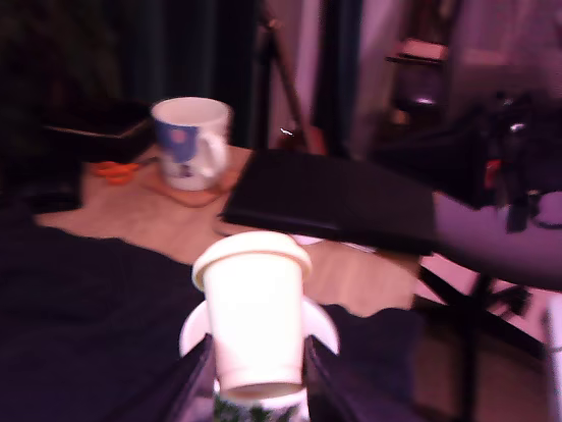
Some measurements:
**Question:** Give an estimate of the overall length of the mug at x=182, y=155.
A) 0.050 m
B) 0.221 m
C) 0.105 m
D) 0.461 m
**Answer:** C

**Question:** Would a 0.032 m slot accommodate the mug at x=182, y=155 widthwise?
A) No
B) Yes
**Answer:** A

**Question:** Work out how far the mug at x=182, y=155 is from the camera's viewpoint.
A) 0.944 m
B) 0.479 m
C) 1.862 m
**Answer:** B

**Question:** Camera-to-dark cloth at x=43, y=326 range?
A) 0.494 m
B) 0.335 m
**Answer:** B

